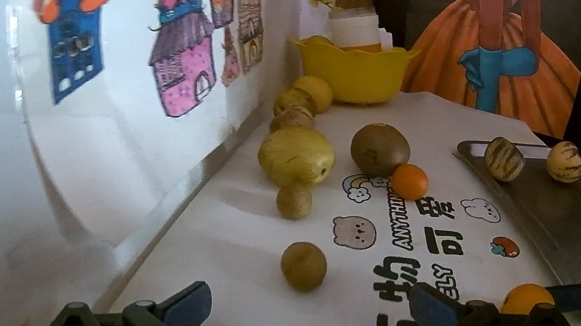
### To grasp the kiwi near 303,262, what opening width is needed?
2.6 cm.

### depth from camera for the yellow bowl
43.9 cm.

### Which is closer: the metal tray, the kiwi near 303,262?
The kiwi.

